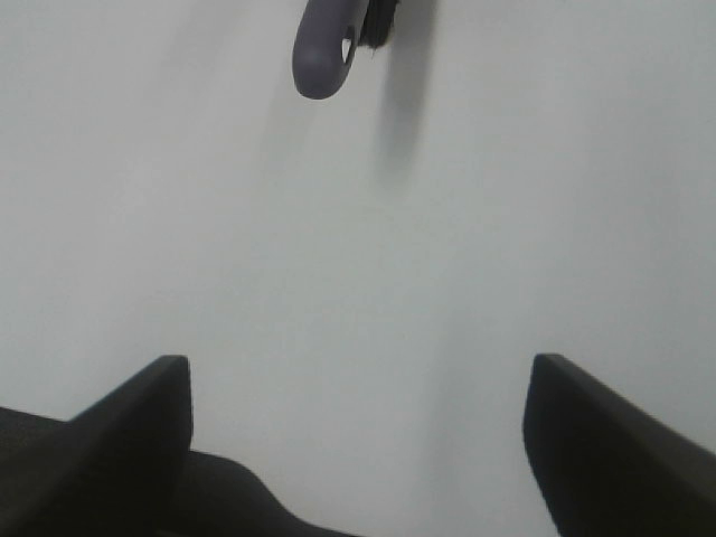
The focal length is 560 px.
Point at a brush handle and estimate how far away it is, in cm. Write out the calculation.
Pixel: (331, 21)
Edges: (297, 38), (354, 53)
Span in pixels = sqrt((354 - 297)^2 + (53 - 38)^2) = 59 px
True span: about 3.0 cm
Depth = focal length * true span / span in pixels = 560 * 3.0 / 59 = 28.5 cm
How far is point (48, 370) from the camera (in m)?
0.36
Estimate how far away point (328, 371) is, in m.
0.35
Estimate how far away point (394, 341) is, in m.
0.36
